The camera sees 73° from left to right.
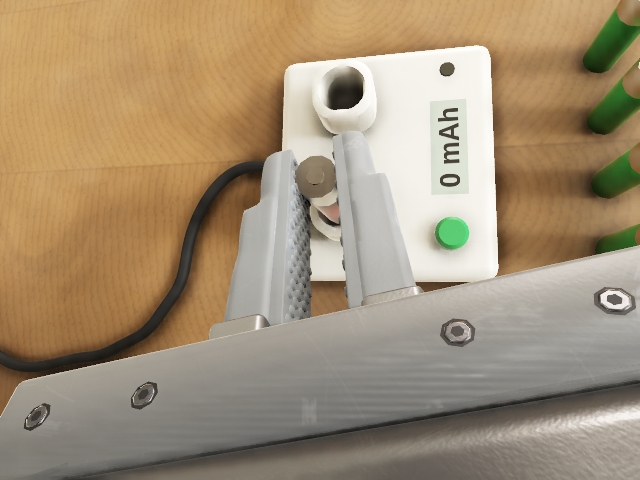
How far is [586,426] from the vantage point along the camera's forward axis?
48 mm

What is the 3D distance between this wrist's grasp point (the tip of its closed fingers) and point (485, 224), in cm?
8.2

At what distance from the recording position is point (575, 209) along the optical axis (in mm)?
198

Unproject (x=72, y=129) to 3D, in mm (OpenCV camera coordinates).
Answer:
(-150, -67, 263)

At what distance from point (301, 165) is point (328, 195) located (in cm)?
1.3

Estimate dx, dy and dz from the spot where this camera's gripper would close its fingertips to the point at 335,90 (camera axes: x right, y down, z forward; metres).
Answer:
(0.007, -0.044, 0.050)

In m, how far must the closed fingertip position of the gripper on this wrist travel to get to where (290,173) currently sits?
0.020

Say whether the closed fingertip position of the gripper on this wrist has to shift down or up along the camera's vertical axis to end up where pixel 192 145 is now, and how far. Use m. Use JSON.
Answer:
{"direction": "up", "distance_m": 0.027}

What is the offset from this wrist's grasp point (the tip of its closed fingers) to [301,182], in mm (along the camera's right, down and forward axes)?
(-6, 8, -15)

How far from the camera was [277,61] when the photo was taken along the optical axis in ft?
0.787

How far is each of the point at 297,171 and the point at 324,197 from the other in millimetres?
12

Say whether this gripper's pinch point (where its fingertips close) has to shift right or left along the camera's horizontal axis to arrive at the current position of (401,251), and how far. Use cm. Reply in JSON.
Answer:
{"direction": "right", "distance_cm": 1.8}

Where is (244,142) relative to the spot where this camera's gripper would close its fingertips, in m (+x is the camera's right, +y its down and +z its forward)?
(-0.041, -0.027, 0.085)

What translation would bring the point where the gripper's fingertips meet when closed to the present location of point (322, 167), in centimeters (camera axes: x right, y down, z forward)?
(0.1, 0.3, -1.6)

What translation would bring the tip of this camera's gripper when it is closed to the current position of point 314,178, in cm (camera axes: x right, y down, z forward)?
(-0.2, 0.7, -1.7)

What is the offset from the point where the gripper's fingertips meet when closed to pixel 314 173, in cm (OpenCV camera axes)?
(-0.2, 0.5, -1.7)

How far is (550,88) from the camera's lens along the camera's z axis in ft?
0.679

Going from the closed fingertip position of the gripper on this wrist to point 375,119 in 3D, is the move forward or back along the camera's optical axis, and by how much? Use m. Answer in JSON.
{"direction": "forward", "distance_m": 0.052}

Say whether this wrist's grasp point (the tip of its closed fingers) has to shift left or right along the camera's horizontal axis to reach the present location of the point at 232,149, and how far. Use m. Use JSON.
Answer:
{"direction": "left", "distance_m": 0.048}

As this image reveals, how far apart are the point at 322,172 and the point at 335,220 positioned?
0.142 feet
